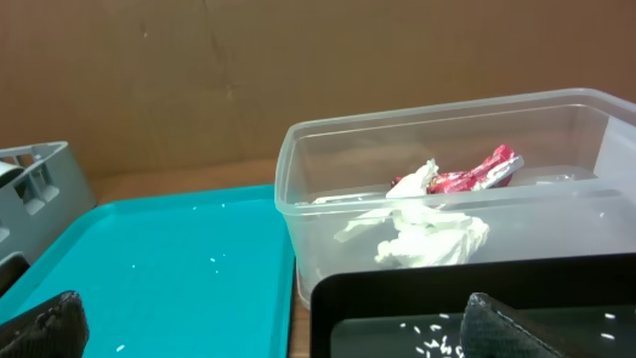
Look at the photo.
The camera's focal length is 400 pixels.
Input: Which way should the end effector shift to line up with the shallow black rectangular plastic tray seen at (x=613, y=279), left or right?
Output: right
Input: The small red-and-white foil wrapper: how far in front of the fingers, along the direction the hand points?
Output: ~0.301m
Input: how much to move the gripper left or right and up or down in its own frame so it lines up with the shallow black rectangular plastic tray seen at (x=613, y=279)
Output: right: 0.244m / down: 0.117m
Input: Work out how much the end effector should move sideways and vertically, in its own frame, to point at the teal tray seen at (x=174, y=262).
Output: left: 0.109m / down: 0.199m
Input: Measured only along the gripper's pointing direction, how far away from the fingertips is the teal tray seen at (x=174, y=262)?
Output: ~0.275m
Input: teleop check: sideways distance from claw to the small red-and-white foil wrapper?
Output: right: 0.226m
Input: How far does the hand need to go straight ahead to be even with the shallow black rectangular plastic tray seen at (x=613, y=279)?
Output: ~0.152m
